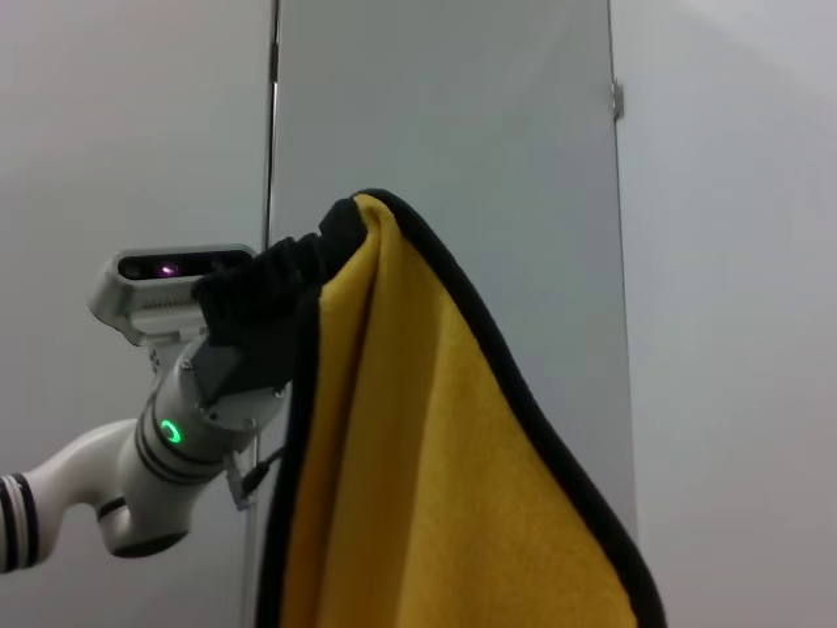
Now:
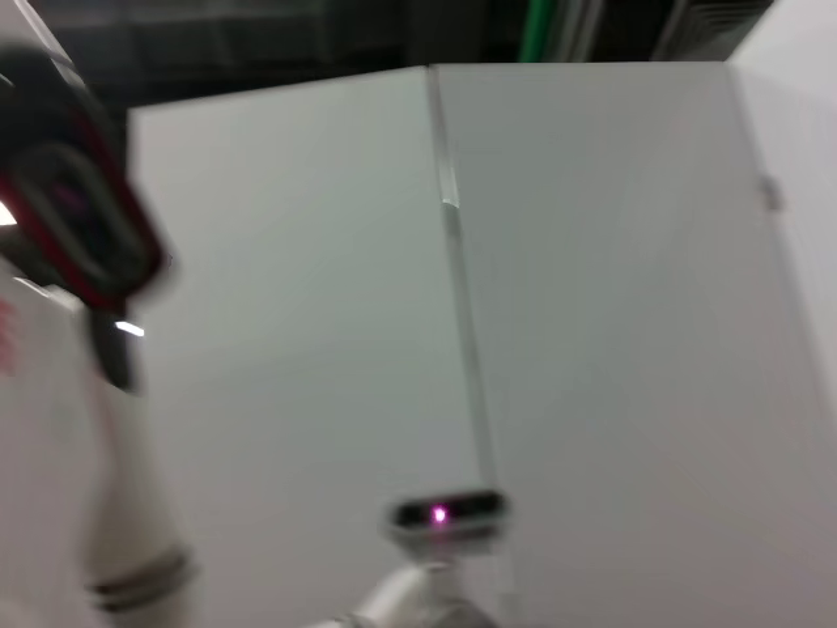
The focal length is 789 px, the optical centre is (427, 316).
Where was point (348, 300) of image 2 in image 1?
[133, 133]
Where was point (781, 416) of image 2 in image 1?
[582, 326]
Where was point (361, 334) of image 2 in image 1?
[143, 174]
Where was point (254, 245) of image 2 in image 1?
[24, 50]
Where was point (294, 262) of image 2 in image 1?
[72, 78]
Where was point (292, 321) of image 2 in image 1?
[59, 146]
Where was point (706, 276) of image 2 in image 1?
[534, 174]
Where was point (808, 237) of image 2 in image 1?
[639, 149]
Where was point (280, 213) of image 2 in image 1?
[62, 19]
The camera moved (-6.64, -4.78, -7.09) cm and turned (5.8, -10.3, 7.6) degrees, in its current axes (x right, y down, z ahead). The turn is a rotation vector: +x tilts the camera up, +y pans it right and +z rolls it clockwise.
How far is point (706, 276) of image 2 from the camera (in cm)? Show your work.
Same point in image 1: (534, 174)
Lens distortion: small
With the camera's turn undone = (534, 174) rotated by (-5.8, 10.3, -7.6) degrees = (665, 229)
Parallax in y = 229 - 276 = -47 px
Pixels from centre = 229 - 316 = -87 px
Depth = (focal length * move down - pixels from centre * move ahead) / parallax = (789 * (-4.78) - (-87) * (-7.09)) / (-47) = (-3771.42 - 616.83) / (-47) = -4388.25 / (-47) = 93.4 cm
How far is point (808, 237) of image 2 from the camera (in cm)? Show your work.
Same point in image 1: (639, 149)
Lens distortion: small
With the camera's turn undone = (639, 149) rotated by (-5.8, 10.3, -7.6) degrees = (774, 186)
Parallax in y = 186 - 237 = -51 px
Pixels from centre = 186 - 316 = -130 px
Depth = (focal length * move down - pixels from centre * move ahead) / parallax = (789 * (-4.78) - (-130) * (-7.09)) / (-51) = (-3771.42 - 921.7) / (-51) = -4693.12 / (-51) = 92.0 cm
